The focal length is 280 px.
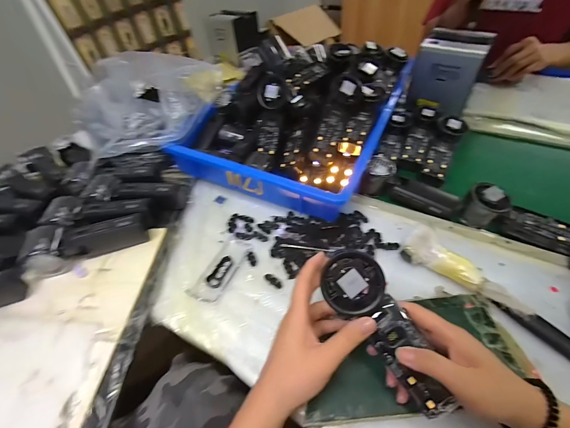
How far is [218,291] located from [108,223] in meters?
0.199

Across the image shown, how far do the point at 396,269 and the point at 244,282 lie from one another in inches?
8.58

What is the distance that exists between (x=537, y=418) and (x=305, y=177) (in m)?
0.386

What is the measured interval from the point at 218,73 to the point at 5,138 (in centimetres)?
88.5

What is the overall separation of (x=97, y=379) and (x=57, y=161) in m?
0.518

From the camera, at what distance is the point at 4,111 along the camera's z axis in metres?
0.939

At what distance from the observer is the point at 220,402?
325 millimetres

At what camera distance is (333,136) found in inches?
19.65

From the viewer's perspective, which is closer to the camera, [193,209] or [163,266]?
[163,266]

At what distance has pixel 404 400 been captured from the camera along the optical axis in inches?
10.39

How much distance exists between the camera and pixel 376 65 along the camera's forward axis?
561mm

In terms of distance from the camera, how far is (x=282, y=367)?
0.244m

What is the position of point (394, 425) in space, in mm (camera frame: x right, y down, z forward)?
(107, 206, 273)

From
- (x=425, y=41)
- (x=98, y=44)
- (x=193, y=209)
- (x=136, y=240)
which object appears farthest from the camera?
(x=98, y=44)

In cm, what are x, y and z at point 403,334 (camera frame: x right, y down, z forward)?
(10.7, 10.9, 25.3)

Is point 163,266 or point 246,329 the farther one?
point 163,266

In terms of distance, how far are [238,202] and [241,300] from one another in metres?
0.191

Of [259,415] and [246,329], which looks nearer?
[259,415]

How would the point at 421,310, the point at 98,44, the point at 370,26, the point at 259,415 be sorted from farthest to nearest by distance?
the point at 370,26, the point at 98,44, the point at 421,310, the point at 259,415

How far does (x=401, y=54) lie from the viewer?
24.72 inches

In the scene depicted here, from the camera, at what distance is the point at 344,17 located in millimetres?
1924

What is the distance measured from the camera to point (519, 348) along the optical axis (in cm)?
31.2

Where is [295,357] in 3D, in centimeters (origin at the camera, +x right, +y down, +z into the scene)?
(0.9, 12.5, 24.4)
